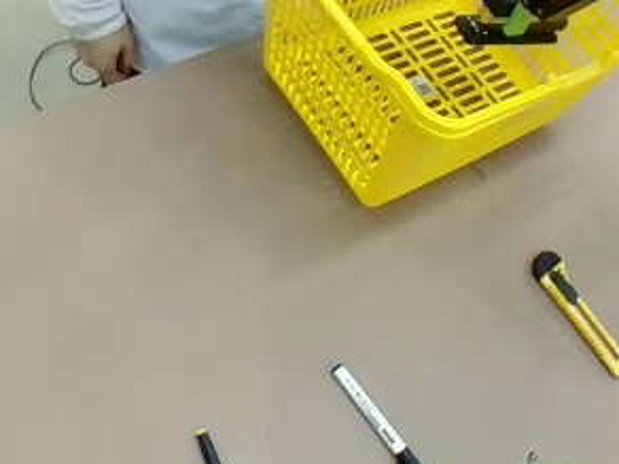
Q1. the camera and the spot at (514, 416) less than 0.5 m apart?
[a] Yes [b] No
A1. [b] No

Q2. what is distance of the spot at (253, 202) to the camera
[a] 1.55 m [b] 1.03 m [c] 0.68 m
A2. [c] 0.68 m

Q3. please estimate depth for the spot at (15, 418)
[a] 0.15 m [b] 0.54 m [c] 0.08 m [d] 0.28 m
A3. [b] 0.54 m

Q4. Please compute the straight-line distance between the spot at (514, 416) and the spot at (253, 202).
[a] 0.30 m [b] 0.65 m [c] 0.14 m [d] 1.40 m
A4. [a] 0.30 m

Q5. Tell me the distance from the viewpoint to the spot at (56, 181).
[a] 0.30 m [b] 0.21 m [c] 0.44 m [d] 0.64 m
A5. [d] 0.64 m

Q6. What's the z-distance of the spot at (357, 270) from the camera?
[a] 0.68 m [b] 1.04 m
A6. [a] 0.68 m

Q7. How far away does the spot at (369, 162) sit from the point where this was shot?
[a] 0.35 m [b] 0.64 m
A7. [b] 0.64 m

